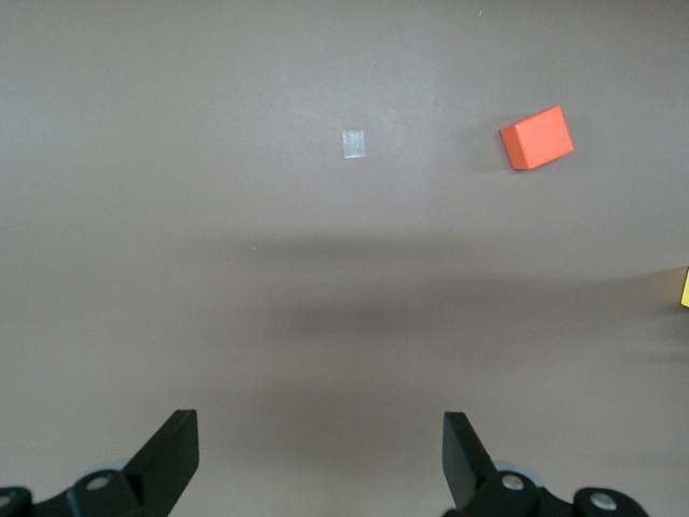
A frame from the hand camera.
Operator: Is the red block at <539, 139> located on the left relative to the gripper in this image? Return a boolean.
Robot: false
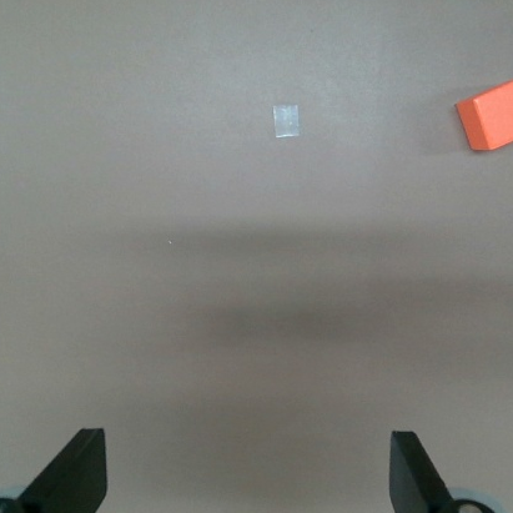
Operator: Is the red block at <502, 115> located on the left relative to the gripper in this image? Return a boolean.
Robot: false
